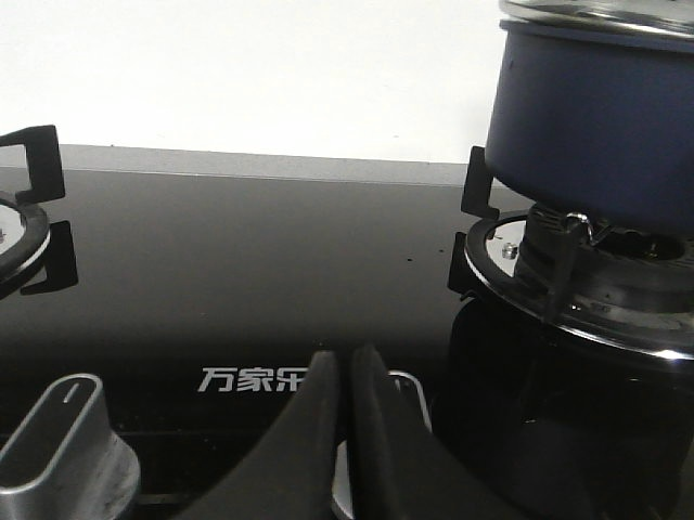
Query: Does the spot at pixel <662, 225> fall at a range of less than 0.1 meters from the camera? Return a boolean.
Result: False
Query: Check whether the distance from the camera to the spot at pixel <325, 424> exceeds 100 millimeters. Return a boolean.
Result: False
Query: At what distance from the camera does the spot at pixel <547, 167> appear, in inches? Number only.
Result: 10.6
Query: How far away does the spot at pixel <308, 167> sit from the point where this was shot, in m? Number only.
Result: 0.531
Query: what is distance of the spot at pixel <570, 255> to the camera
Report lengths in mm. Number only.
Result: 264
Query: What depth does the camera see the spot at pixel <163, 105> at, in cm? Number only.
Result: 53.1
